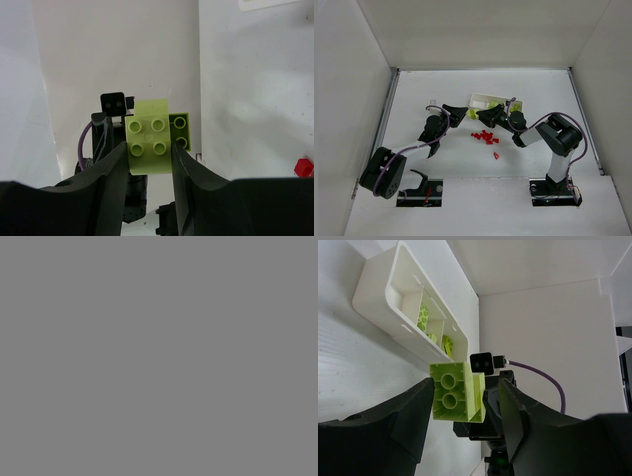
Moving forward 0.052 meters along where it's aimed, does the hand stay short of the white tray at (377, 299)? Write 1 for yes and 0 for no. Answer: 1
what sideways move puts the gripper in line with the white tray at (377, 299)? Answer in m. Answer: Taken left-right from the claw, the white tray at (377, 299) is located 0.102 meters to the left.
